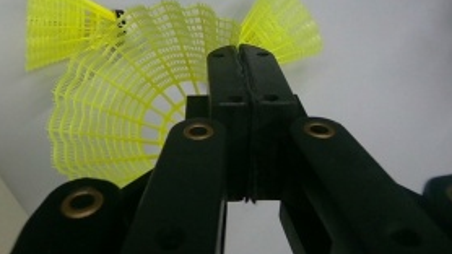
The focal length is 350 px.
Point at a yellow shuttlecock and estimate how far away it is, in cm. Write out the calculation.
Position in the image: (278, 25)
Endpoints: (252, 8), (321, 49)
Span in pixels = √((321 - 252)² + (49 - 8)²) = 80 px
Real span ≈ 5.6 cm
Distance from the camera = focal length × real span / span in pixels = 350 × 5.6 / 80 = 24.5 cm
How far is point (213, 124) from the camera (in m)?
0.081
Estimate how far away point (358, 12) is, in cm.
31.8
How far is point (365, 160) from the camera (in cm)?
6.8
